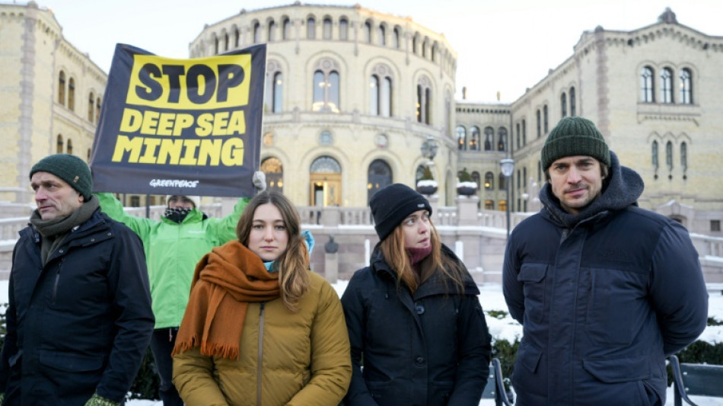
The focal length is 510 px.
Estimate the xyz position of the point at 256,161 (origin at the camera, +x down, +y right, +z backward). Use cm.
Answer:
(-45, -113, -546)

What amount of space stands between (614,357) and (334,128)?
101 feet

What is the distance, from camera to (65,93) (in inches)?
1178

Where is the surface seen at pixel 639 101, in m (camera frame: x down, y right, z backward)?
(-6.10, 16.76, -30.45)

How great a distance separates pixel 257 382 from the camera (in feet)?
8.75

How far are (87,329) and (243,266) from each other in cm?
100

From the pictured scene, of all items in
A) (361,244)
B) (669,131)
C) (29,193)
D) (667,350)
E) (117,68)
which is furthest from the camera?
(669,131)

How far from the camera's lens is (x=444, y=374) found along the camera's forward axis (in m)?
2.86

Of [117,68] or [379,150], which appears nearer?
[117,68]

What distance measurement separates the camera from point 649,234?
2.40m

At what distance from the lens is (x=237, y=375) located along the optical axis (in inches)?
106

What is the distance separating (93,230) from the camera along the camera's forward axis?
3.00 metres

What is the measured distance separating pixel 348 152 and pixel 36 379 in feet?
98.3

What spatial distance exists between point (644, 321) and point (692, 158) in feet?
110

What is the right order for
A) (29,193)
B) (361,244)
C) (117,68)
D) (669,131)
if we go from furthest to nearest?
(669,131) > (29,193) > (361,244) > (117,68)

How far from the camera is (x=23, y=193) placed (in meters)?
25.0

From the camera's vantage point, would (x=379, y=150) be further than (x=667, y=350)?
Yes

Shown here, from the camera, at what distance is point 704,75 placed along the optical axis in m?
31.0

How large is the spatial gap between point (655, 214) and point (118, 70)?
556 centimetres

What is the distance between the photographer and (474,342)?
2916mm

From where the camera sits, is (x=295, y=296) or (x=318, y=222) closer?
(x=295, y=296)

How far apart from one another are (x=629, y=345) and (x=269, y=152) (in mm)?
31145

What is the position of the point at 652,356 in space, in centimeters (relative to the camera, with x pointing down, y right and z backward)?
(73, 139, -241)
